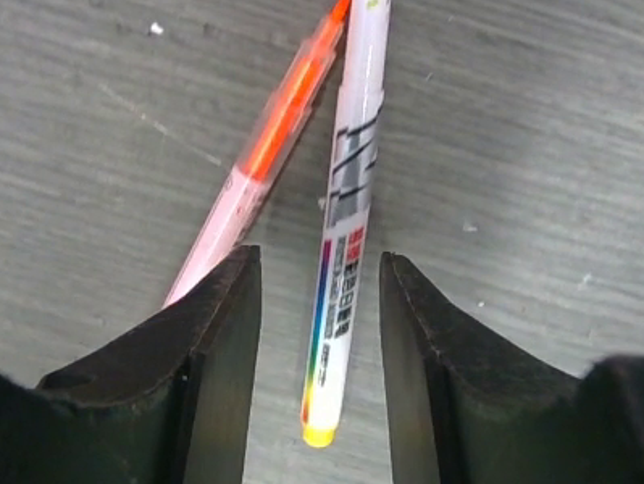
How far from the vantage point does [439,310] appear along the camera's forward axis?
0.105 metres

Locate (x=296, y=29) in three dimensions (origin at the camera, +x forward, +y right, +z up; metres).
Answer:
(0.136, -0.006, 0.047)

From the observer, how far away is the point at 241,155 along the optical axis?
144mm

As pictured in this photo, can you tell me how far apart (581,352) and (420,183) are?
6.5 cm

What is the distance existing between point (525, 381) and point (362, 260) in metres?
0.086

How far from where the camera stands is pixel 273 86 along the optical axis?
142 millimetres

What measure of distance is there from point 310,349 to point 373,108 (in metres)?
0.066

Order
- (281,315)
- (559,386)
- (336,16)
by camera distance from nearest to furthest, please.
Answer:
(559,386)
(336,16)
(281,315)

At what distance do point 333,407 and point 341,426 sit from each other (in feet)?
0.058

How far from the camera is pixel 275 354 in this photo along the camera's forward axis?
0.177 metres

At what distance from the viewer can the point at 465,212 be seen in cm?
15.2

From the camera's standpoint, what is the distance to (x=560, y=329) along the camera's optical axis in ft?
0.543

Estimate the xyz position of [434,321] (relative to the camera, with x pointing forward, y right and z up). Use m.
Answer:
(0.100, 0.018, -0.012)

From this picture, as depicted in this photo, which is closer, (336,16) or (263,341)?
(336,16)

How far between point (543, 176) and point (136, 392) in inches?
4.33

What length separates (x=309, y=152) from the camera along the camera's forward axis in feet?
0.488

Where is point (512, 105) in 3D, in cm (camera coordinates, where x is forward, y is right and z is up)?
(13.9, 4.3, 3.1)

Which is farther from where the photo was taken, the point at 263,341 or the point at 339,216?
the point at 263,341

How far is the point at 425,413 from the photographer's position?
0.078 meters

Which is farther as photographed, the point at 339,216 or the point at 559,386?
the point at 339,216

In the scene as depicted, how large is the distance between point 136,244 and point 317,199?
0.049 metres

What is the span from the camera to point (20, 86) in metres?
0.147

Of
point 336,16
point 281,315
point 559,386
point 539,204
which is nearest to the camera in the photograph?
point 559,386
